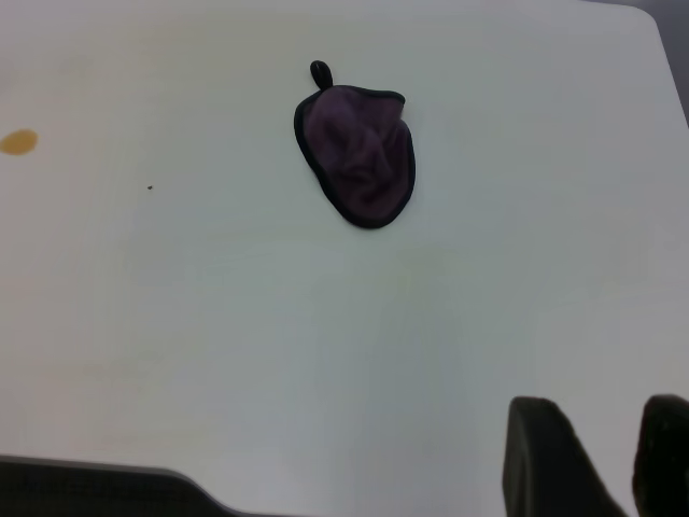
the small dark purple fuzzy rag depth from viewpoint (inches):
22.9
